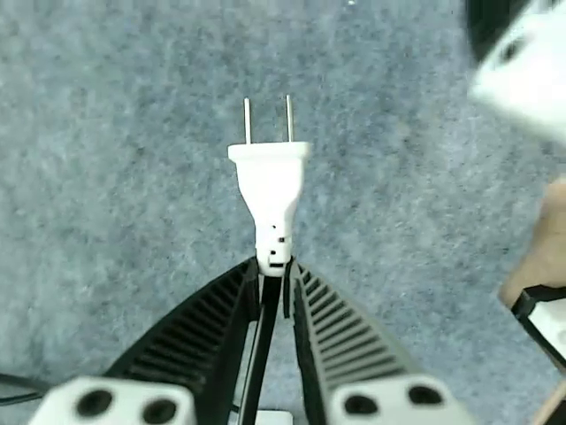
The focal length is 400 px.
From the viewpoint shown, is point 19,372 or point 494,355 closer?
point 494,355

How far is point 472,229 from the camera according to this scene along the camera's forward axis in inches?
6.49

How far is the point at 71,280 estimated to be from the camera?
0.187m

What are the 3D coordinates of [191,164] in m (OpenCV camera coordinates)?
(-0.037, -0.020, 0.162)

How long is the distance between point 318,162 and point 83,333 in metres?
0.144

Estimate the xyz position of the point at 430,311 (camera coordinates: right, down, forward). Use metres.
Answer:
(0.068, 0.045, 0.185)

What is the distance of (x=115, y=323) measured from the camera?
0.196m

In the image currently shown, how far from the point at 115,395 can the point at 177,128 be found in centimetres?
10.6

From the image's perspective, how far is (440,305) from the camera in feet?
0.602

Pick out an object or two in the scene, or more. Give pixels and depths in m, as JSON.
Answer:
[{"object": "white two-prong plug", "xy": [270, 189], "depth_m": 0.115}, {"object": "grey table", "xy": [107, 177], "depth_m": 0.165}]

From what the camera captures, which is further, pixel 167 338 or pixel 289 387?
pixel 289 387

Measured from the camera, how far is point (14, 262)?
0.186 m

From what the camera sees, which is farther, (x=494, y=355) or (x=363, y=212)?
(x=494, y=355)

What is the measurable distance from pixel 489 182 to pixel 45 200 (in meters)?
0.183

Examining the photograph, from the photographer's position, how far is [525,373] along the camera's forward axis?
0.196m

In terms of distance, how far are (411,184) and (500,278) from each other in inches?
2.38

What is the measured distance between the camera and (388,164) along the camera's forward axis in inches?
6.22

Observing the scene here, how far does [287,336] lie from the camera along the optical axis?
0.195 meters
